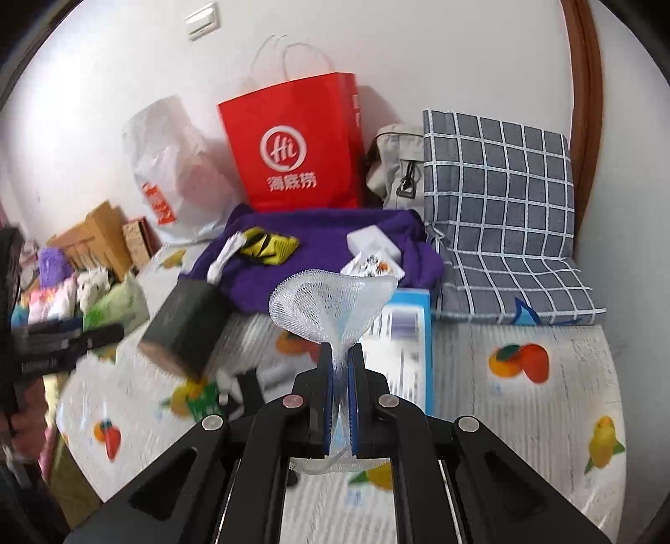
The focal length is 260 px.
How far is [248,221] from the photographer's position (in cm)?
48.0

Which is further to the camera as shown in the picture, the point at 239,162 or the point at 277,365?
the point at 239,162

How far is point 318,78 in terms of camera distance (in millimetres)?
299

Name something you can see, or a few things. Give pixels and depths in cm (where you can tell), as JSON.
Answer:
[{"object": "white foam net sleeve", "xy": [331, 306]}, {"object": "grey checked cushion", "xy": [498, 201], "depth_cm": 31.2}]

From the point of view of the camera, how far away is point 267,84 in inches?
15.90

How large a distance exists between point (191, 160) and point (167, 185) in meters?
0.068

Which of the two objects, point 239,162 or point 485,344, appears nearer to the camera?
point 485,344

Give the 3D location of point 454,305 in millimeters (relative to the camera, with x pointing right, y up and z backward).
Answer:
(129, -23, -271)

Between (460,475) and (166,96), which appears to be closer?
(460,475)

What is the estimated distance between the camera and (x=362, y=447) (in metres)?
0.061

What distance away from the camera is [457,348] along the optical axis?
26.0 centimetres

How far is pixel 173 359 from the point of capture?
0.233 meters

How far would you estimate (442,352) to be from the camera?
261 millimetres

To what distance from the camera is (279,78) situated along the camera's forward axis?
1.286 ft

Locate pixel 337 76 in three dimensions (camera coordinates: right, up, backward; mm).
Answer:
(-5, 315, -297)

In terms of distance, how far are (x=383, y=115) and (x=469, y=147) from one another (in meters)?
0.216

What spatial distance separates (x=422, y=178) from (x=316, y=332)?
0.345 m

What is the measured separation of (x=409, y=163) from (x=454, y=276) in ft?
0.649
